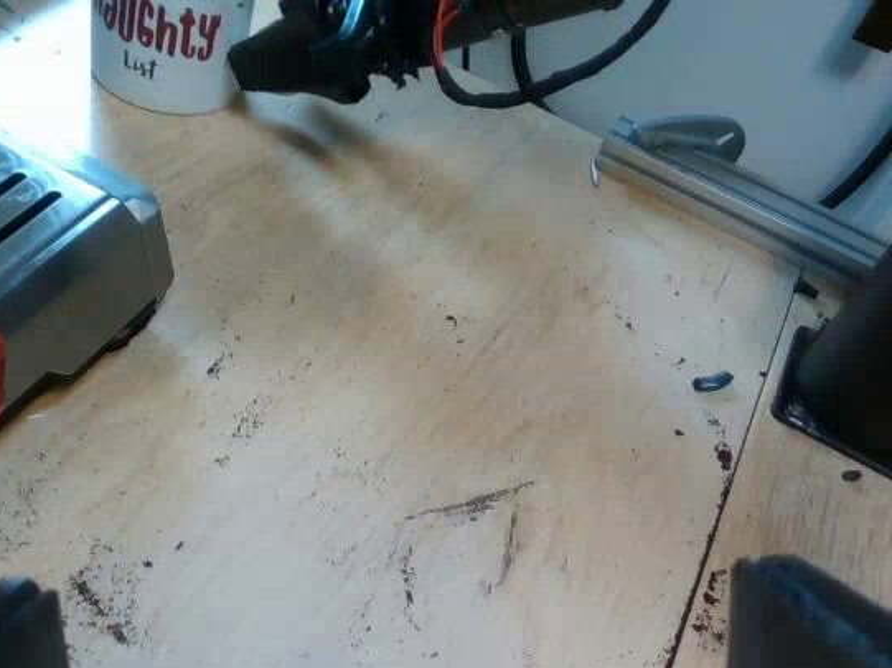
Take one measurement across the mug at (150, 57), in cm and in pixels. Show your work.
Actual span ≈ 6.9 cm
Opposite edges: (91, 57), (226, 57)
Apparent span = 226 - 91 = 135 px
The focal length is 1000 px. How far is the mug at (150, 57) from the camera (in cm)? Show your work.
Distance from the camera = focal length × actual span / apparent span = 1000 × 6.9 / 135 = 51.1 cm
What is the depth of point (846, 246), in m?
0.567
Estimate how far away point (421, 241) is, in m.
0.503
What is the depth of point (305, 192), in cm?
50.6
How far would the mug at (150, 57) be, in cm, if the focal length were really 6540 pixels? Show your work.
Distance from the camera = focal length × actual span / apparent span = 6540 × 6.9 / 135 = 334.3 cm
